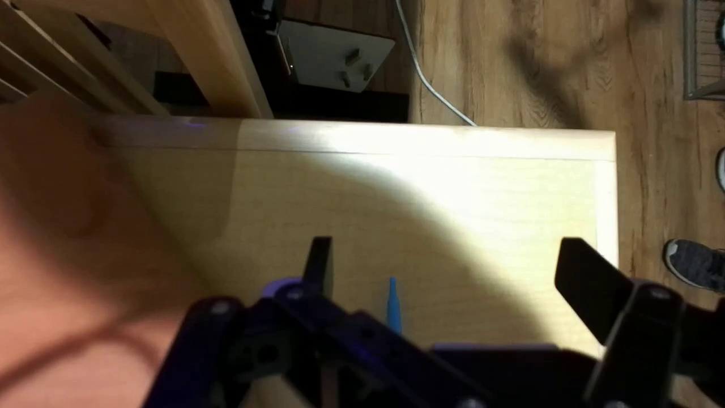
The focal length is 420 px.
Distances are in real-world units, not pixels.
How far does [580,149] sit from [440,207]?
115 mm

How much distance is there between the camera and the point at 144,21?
0.762 ft

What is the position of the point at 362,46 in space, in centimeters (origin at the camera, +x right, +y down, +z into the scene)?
(-0.7, -29.2, 76.5)

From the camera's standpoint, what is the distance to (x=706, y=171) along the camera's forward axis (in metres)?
1.204

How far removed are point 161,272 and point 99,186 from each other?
0.218ft

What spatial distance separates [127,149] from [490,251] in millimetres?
262

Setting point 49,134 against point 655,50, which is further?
point 655,50

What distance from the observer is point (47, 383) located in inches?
9.31

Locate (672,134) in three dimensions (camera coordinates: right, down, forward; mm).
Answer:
(887, -205, 1203)

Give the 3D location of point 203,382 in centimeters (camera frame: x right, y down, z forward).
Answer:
(-3.2, 3.5, 8.3)

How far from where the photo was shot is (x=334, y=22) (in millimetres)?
1149

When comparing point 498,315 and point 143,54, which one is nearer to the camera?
point 498,315

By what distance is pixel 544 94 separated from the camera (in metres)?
1.180

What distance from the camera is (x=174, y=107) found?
1027 mm

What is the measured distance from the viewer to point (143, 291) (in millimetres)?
250

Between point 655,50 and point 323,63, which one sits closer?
point 323,63

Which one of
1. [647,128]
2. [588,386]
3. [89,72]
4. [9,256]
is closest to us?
[588,386]

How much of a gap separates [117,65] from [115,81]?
0.050 feet

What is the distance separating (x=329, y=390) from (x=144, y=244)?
207mm

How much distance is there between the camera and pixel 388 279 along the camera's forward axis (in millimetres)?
291

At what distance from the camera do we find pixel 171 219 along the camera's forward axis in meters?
0.282

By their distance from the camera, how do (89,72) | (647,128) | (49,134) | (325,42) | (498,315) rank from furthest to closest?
(647,128) → (325,42) → (89,72) → (498,315) → (49,134)

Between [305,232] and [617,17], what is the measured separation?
4.333 ft
